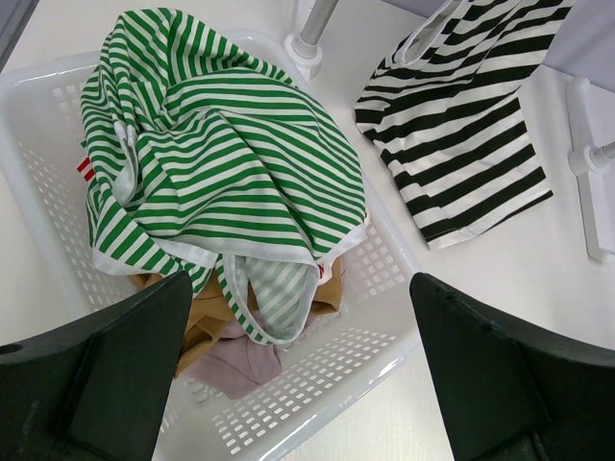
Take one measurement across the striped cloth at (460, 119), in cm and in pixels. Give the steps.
Physical span: about 24.5 cm
Opposite edges: (355, 108), (524, 126)
Span in the image = sqrt((524 - 355)^2 + (126 - 108)^2) = 170 px
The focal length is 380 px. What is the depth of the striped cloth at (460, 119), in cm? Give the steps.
Distance from the camera = focal length * physical span / span in the image = 380 * 24.5 / 170 = 54.8 cm
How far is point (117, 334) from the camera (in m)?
0.090
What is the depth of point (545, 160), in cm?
61.8
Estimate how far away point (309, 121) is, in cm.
29.8
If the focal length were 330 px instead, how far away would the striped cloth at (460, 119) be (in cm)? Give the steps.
Distance from the camera = focal length * physical span / span in the image = 330 * 24.5 / 170 = 47.6 cm
